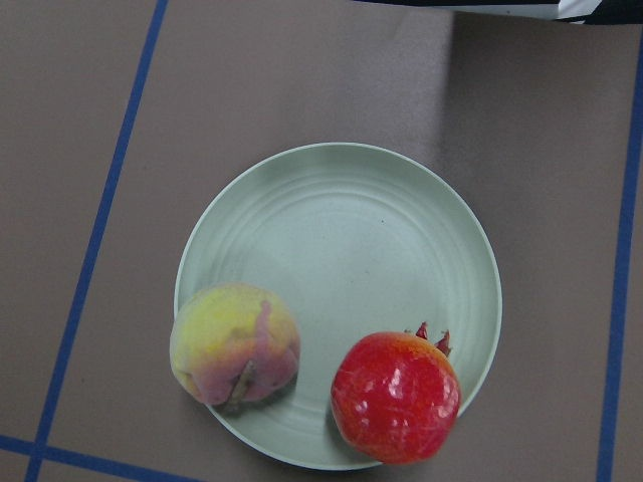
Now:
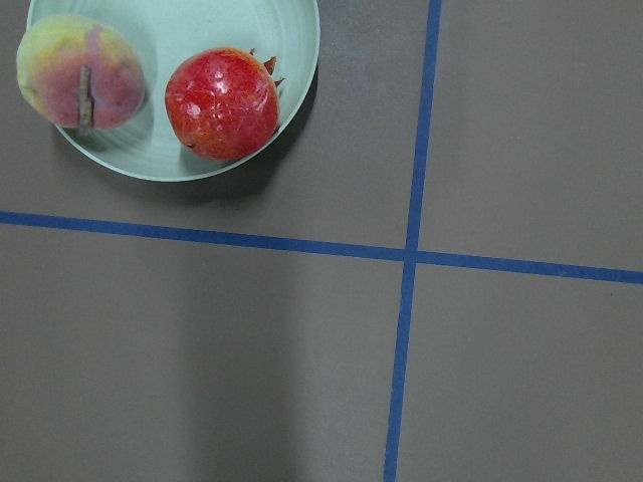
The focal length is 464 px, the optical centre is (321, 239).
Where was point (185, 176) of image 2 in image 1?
[336, 461]
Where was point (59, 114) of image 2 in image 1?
[211, 399]
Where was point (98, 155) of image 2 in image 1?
[236, 423]
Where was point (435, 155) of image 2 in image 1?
[626, 447]
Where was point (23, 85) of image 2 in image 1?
[178, 369]
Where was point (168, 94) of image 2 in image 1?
[339, 393]
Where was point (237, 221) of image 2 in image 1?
out of view
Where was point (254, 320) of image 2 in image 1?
out of view
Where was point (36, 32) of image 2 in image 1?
[202, 317]
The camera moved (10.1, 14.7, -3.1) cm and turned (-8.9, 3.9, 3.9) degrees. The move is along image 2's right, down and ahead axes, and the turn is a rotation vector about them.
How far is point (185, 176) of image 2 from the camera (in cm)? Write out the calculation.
Same point in image 1: (336, 461)
Lens distortion: small
Without the rotation = (336, 461) rotated by (8.9, -3.9, -3.9) degrees = (316, 377)
Parallax in y = 377 - 176 = 201 px
Pixels from centre = 377 - 239 = 138 px
Depth = (focal length * move down - pixels from centre * move ahead) / parallax = (464 * 14.7 - 138 * (-3.1)) / 201 = (6820.8 - (-427.8)) / 201 = 7248.6 / 201 = 36.1 cm
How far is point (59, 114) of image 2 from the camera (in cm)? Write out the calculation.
Same point in image 1: (211, 399)
Lens distortion: small
Without the rotation = (211, 399) rotated by (8.9, -3.9, -3.9) degrees = (191, 332)
Parallax in y = 332 - 114 = 218 px
Pixels from centre = 332 - 239 = 93 px
Depth = (focal length * move down - pixels from centre * move ahead) / parallax = (464 * 14.7 - 93 * (-3.1)) / 218 = (6820.8 - (-288.3)) / 218 = 7109.1 / 218 = 32.6 cm
